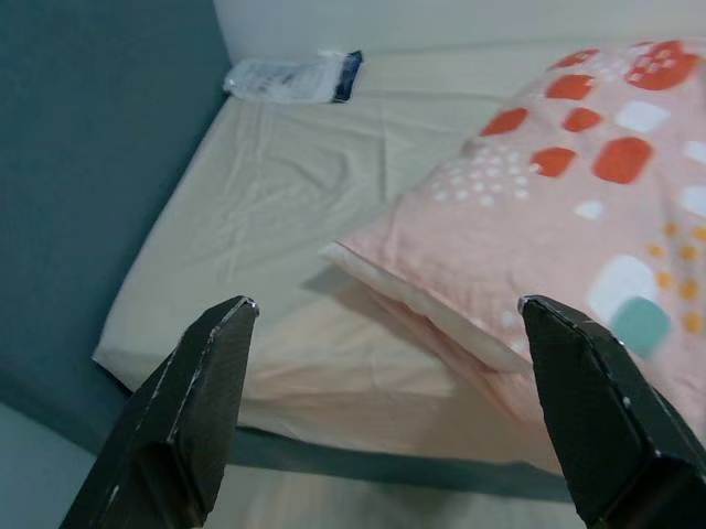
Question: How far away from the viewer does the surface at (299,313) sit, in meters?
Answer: 0.620 meters

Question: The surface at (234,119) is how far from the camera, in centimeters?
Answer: 100.9 centimeters

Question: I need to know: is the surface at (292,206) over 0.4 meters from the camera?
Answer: yes

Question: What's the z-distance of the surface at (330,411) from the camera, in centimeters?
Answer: 59.4 centimeters

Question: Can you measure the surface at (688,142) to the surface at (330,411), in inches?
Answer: 20.3 inches

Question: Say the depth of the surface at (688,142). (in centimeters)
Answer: 47.1 centimeters

